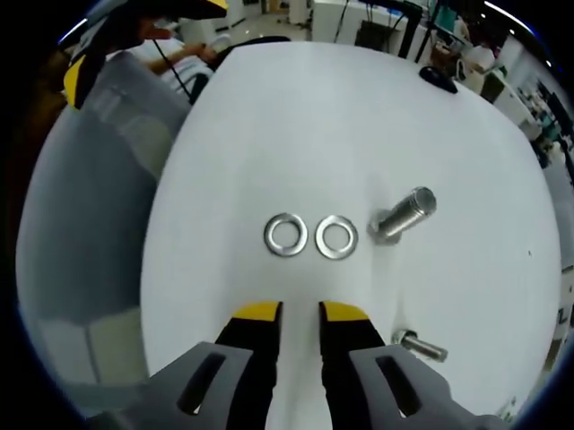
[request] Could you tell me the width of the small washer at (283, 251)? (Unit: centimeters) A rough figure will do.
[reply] 4 cm
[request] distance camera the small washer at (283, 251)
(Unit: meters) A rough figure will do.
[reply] 0.15 m
